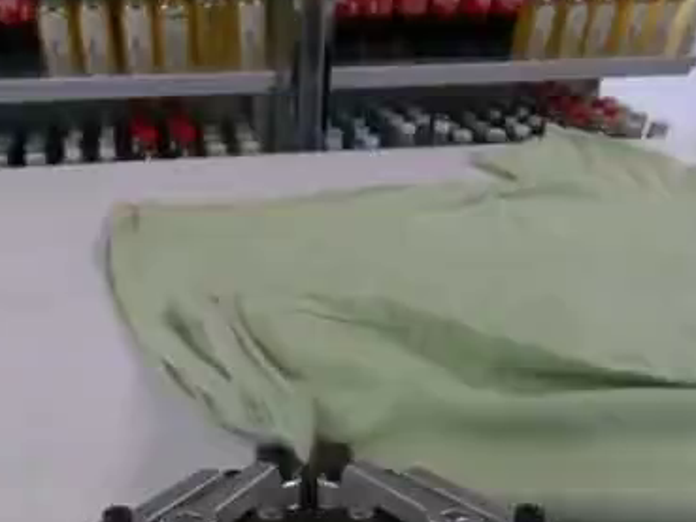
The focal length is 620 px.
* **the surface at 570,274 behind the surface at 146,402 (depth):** 5.8 in
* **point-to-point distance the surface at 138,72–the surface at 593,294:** 39.7 in
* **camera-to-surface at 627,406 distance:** 11.0 in
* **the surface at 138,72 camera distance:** 45.5 in
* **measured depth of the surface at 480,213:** 19.2 in
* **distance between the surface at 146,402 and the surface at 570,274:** 11.0 in
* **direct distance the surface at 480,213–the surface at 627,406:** 9.1 in
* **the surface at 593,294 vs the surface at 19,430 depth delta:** 5.9 in
